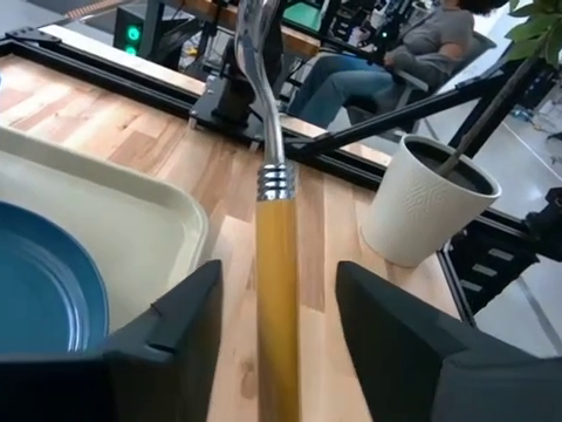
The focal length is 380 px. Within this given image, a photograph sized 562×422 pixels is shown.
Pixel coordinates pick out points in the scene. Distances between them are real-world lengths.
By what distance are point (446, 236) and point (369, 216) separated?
0.331 feet

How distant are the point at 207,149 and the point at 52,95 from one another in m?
0.238

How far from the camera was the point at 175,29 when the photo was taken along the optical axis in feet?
6.218

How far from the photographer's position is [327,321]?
1.303 ft

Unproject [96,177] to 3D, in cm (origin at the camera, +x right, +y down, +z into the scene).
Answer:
(-21.3, -3.9, 42.3)

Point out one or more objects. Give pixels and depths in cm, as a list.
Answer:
- orange handle (275,294): 9.7 cm

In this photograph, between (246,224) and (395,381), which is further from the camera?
(246,224)

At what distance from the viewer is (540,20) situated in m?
0.387

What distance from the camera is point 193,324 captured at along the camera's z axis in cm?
6.9

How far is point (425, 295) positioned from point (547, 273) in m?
2.780

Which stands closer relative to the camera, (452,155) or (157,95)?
(452,155)

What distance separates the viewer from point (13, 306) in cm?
27.6

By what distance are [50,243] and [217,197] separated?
22.4cm

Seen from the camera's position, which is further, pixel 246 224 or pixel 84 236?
pixel 246 224

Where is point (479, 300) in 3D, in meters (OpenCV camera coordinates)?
(0.390, 0.177, 0.771)

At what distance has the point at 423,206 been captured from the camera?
18.16 inches

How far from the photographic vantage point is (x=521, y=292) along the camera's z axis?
239.5cm

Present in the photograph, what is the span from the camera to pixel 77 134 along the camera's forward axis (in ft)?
1.578
